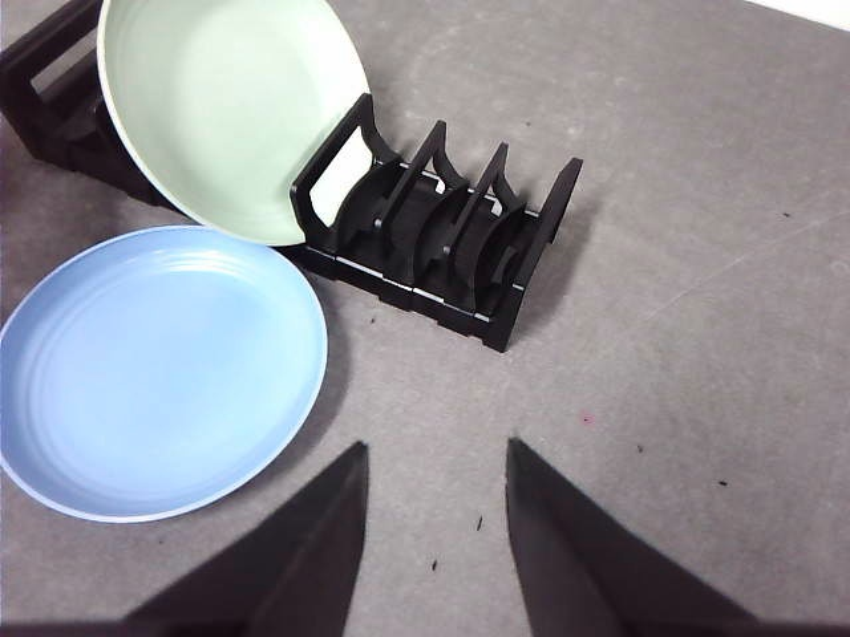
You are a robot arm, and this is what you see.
The sideways correction needed to align the end effector with the blue plate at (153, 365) is 181 millimeters to the left.
The forward offset of the blue plate from the gripper's fingertips along the approach axis is 244 millimeters.
